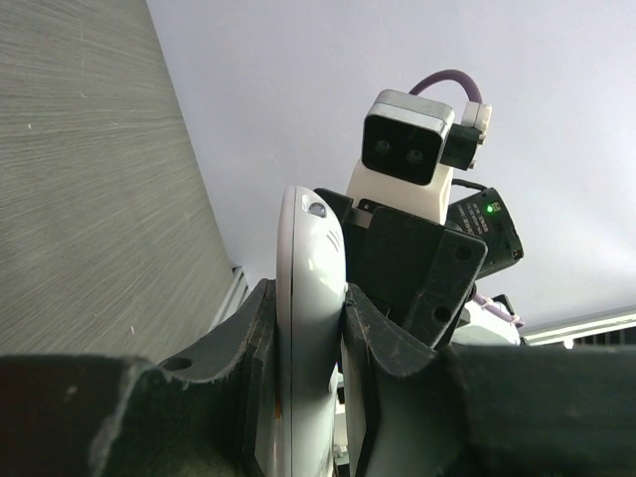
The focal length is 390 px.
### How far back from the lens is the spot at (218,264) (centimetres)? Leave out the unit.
66.6

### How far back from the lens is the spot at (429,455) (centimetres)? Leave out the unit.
4.3

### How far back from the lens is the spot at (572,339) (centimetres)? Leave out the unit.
85.3

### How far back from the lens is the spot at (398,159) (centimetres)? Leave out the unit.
20.9

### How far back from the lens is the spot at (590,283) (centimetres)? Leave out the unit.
81.2

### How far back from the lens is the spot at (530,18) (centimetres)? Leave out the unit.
64.8

